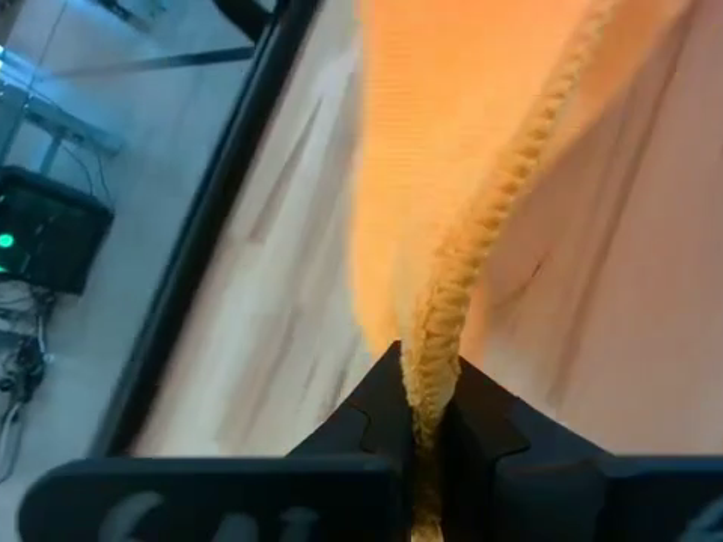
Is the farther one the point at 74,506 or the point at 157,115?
the point at 157,115

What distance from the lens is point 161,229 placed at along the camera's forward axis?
213.2 cm

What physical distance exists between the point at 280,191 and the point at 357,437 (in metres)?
0.27

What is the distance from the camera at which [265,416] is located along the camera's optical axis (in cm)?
26.3

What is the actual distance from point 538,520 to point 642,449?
0.14m

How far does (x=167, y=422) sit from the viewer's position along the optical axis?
31.3cm

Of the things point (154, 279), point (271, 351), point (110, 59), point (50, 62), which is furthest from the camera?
point (50, 62)

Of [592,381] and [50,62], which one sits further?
[50,62]

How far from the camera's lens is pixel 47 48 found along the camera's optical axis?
4.16 m

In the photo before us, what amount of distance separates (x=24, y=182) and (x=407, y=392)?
2.67 meters

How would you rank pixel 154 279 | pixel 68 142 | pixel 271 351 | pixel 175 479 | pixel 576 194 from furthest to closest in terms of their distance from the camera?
pixel 68 142 → pixel 154 279 → pixel 271 351 → pixel 576 194 → pixel 175 479

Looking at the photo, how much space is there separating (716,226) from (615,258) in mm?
33

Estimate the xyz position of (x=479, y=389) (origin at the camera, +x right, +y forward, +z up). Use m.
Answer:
(0.019, 0.078, -0.019)

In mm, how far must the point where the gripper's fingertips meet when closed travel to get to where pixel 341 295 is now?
149

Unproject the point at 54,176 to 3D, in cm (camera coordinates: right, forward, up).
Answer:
(-157.6, 251.5, 48.4)

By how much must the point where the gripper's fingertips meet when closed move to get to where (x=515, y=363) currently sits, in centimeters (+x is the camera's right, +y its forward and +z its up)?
(4.9, 8.1, -1.6)

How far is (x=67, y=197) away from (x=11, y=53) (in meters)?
2.67

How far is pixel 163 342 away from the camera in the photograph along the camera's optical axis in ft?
1.08

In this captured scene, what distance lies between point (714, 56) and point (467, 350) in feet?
0.48

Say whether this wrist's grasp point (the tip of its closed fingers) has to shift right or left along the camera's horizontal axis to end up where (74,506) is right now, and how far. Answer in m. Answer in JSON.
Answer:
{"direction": "left", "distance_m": 0.033}

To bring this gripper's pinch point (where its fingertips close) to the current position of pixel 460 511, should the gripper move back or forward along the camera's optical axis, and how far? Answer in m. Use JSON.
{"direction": "back", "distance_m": 0.037}

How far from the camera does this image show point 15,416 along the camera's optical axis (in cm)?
245.6

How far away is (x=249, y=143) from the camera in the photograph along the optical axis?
0.34 m

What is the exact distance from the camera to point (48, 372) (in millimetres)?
2391

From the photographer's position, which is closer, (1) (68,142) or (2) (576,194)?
(2) (576,194)

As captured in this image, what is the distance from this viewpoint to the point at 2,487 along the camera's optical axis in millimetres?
2312

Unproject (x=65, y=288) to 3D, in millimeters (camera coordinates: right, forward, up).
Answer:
(-1456, 2403, -85)
